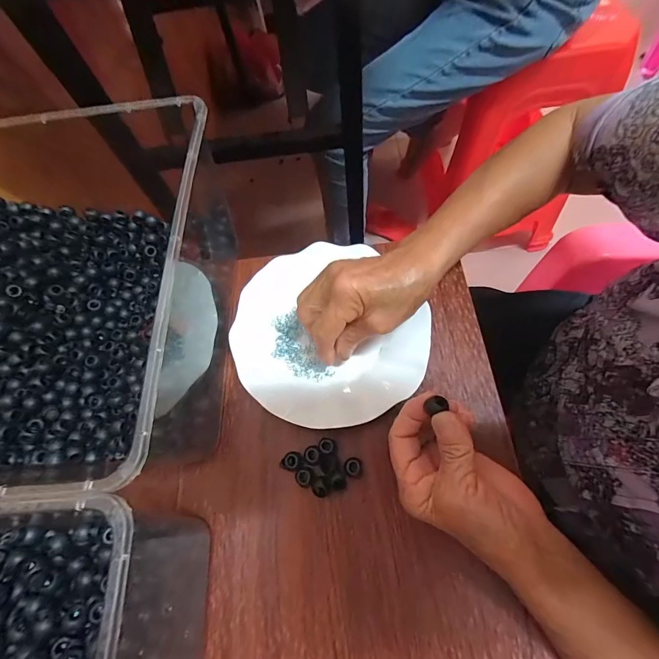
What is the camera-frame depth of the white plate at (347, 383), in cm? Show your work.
Opposite edges: (228, 335), (431, 335)
Real size across the view ≈ 19.4 cm
Size in pixels = 431 − 228 = 203 px
Focal length ≈ 330 px
Depth = focal length × real size / size in pixels = 330 × 19.4 / 203 = 31.5 cm
